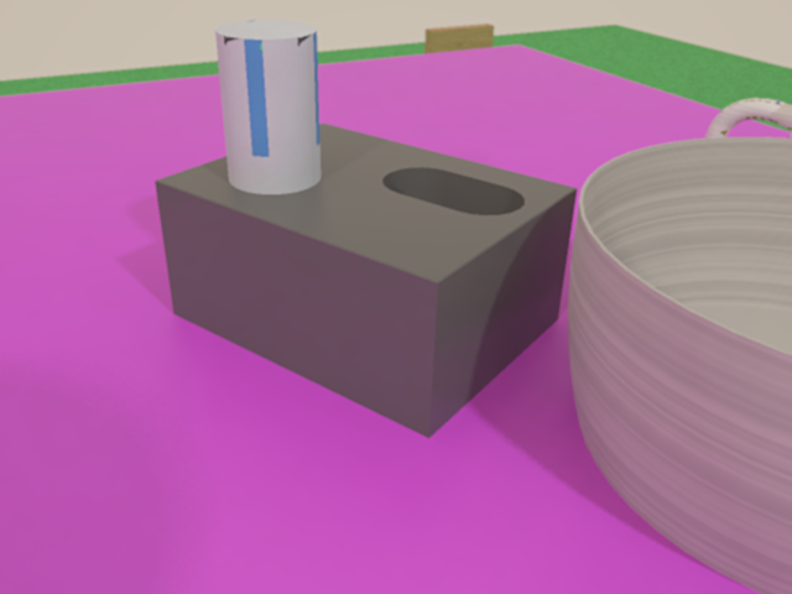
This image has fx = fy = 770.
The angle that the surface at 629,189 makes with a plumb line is 1°.
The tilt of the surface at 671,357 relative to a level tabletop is 88°.
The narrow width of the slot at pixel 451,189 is 3 cm.
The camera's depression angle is 30°.
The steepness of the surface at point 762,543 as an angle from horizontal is 78°.
